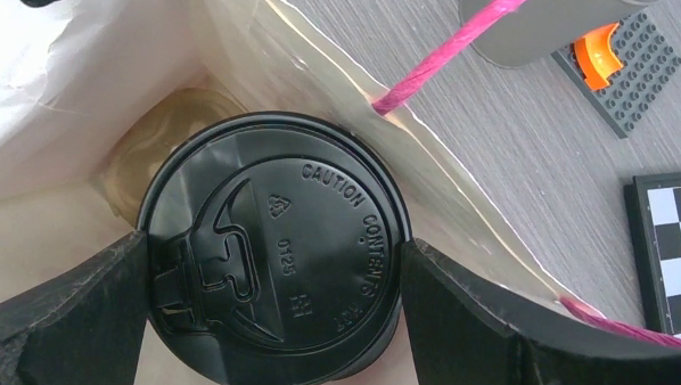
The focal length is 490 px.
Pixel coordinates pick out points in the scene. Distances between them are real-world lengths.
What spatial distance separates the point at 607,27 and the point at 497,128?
160mm

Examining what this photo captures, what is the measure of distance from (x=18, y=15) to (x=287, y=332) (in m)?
0.11

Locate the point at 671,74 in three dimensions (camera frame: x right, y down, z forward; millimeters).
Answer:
(362, -130, 580)

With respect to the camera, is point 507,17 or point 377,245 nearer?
point 377,245

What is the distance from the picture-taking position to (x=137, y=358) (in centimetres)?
12.5

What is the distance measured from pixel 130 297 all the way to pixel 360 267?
0.06 meters

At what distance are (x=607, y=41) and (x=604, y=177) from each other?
0.14 meters

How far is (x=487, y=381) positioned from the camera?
0.290ft

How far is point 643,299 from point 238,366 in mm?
519

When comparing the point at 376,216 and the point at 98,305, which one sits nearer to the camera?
the point at 98,305

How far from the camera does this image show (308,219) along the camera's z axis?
0.14 meters

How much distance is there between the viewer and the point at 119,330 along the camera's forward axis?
11.1 cm

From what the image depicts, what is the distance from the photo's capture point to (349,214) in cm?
14.5

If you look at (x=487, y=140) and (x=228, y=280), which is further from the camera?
(x=487, y=140)

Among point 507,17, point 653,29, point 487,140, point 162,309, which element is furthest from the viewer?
point 653,29

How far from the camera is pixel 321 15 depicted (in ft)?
1.43

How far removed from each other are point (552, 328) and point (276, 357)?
0.275 ft

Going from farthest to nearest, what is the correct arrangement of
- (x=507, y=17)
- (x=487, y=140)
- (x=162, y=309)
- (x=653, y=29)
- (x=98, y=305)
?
(x=653, y=29), (x=487, y=140), (x=507, y=17), (x=162, y=309), (x=98, y=305)

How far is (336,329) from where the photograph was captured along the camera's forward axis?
14.6 cm

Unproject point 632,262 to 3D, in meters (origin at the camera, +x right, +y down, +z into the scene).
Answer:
(0.299, 0.072, 0.540)

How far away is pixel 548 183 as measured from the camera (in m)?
0.51

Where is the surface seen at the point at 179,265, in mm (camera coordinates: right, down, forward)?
(-46, 21, 138)

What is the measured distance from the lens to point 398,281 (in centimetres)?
14.8
